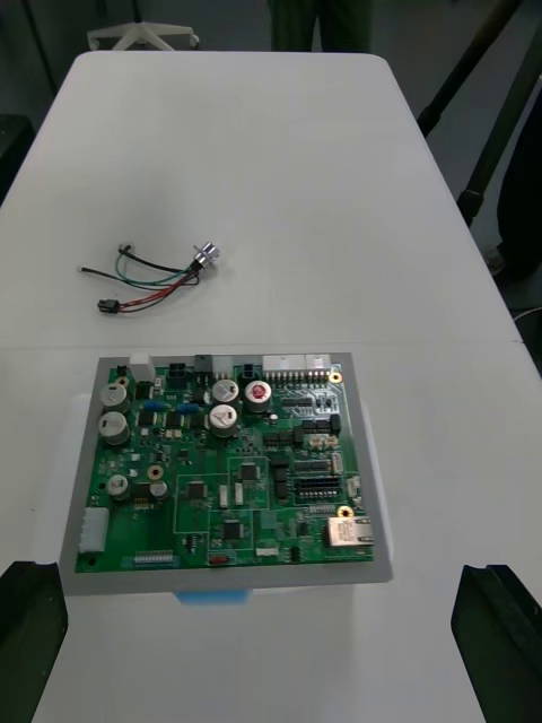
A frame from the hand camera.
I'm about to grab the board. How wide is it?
Width-wise, the board comes in at 169 mm.
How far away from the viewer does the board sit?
In camera coordinates, the board has a depth of 281 mm.
